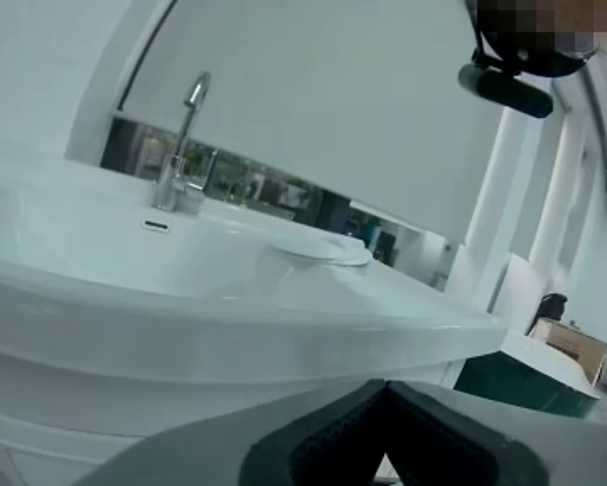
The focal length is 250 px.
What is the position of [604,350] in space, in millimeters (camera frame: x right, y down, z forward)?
(1848, 702, 803)

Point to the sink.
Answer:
(95, 269)

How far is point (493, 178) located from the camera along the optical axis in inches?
42.70

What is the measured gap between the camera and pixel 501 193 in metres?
1.03

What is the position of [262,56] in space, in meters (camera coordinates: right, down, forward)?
(-0.150, -0.545, 0.688)

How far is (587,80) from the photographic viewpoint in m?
1.08

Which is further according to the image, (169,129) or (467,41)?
(467,41)

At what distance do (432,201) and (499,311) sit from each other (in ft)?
4.82

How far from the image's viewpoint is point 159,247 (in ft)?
1.47

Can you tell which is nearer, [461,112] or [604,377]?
[461,112]

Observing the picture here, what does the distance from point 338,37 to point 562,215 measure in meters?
2.06

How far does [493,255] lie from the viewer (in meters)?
1.05

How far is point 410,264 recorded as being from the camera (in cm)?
150.8

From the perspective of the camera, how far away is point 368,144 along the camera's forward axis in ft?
2.84

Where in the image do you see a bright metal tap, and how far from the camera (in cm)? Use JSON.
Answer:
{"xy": [181, 140], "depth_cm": 48.3}

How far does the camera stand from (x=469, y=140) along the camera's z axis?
3.354ft

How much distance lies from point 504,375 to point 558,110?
2.31 metres

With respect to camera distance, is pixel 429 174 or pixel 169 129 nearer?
pixel 169 129

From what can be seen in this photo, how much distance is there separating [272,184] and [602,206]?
417.3cm
